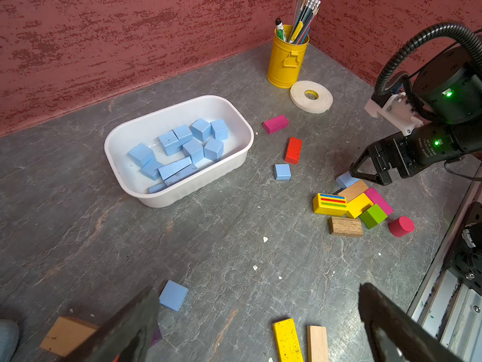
Which word, left or right, makes 'the pale blue cube at <191, 147> is not to the ___ of the gripper' false from the camera's view?
Left
Sweeping upward from the bottom border of the picture, would the pale blue cube at <191, 147> be reached before the blue brick at <173, 294>?
No
